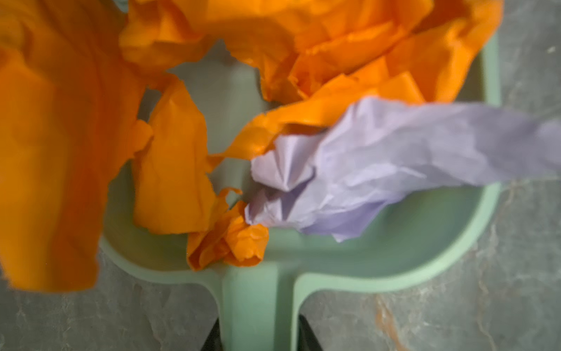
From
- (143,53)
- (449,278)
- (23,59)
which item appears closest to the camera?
(23,59)

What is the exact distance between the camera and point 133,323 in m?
0.118

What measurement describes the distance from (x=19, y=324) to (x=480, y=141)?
23.7 centimetres

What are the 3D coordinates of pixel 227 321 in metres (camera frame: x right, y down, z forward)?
(-0.017, 0.043, 0.071)

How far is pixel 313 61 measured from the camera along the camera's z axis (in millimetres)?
69

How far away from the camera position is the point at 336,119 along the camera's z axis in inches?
2.16

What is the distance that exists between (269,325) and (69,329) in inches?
5.42

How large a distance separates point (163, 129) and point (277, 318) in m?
0.068

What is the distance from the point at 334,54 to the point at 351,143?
0.083 ft

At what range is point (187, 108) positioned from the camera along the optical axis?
0.077 metres

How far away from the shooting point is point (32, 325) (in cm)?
12.7

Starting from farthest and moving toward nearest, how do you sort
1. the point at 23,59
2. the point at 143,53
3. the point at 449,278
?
the point at 449,278 → the point at 143,53 → the point at 23,59

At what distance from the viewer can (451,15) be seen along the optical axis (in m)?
0.057

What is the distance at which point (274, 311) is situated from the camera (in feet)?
0.239

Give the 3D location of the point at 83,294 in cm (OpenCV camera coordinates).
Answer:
(-11.2, 6.3, 12.1)

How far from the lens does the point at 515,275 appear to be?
0.321ft

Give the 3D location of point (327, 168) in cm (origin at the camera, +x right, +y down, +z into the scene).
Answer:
(1.1, -0.1, 5.9)

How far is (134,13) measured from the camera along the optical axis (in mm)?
63

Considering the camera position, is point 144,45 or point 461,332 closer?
point 144,45

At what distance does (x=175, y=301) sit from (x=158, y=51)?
0.108 m

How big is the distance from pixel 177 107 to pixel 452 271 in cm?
12.2

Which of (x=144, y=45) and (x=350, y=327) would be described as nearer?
(x=144, y=45)
